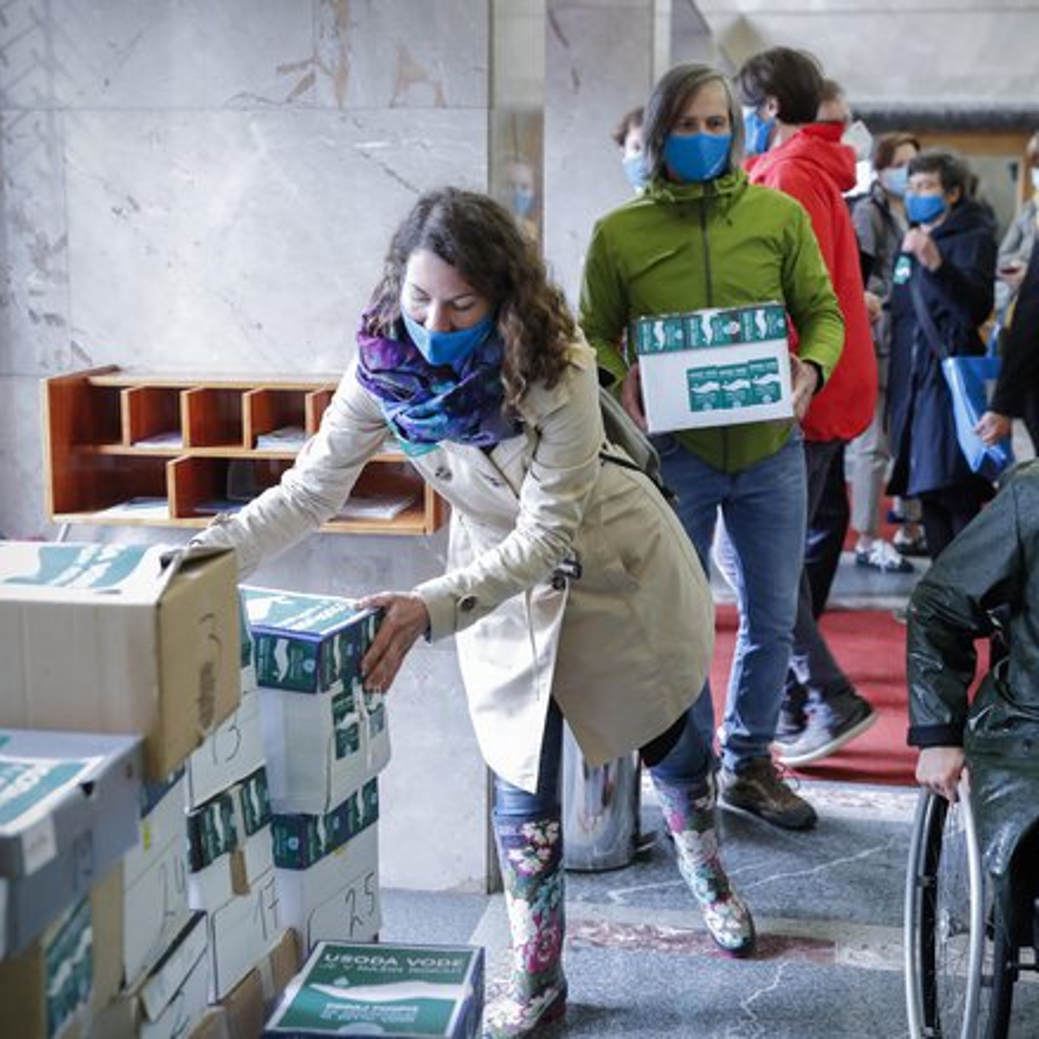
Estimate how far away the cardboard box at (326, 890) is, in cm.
222.7
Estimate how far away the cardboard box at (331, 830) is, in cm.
212.9
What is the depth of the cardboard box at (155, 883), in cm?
165.7
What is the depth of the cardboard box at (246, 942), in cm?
198.0
